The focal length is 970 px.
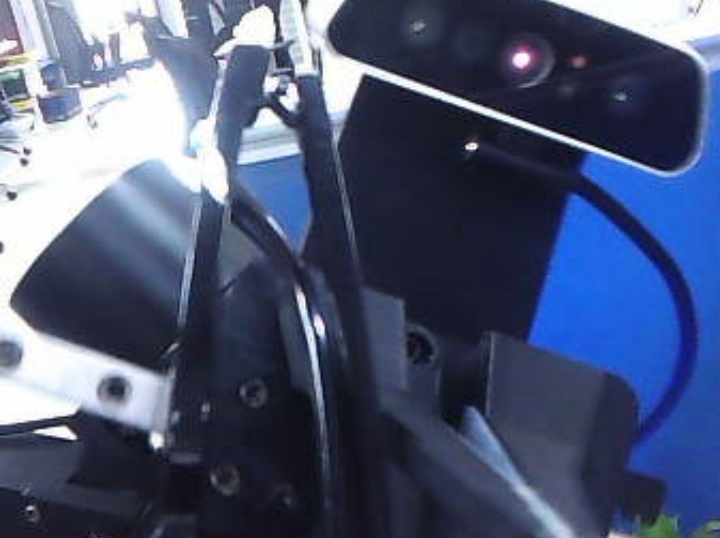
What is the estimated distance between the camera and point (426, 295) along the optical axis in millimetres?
206

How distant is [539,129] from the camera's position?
19.2cm

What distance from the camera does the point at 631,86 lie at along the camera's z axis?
0.632 ft

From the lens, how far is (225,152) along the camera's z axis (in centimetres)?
14.6

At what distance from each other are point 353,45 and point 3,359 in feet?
0.296

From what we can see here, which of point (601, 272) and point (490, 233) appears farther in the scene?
point (601, 272)

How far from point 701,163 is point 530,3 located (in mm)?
382

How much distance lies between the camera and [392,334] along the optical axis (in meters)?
0.171

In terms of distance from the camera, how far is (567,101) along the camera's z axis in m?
0.192

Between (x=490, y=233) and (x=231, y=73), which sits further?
(x=490, y=233)

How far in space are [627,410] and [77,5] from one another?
5900mm

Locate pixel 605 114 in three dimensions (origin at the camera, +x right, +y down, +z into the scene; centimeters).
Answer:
(4.7, -3.0, 19.3)

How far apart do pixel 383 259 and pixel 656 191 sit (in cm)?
37.4

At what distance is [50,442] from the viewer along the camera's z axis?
0.330m

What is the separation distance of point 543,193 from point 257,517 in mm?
89

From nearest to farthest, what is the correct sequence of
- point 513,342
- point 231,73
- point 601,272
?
point 231,73 < point 513,342 < point 601,272

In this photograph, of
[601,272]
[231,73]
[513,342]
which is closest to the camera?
[231,73]

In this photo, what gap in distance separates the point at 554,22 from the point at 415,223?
47mm

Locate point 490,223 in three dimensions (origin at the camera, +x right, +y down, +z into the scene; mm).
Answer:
(27, -10, 204)

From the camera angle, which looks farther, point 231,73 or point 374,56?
point 374,56

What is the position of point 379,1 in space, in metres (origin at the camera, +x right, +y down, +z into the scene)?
(0.004, -0.051, 0.183)

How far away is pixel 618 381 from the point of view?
19.1 cm

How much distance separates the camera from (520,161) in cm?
20.2
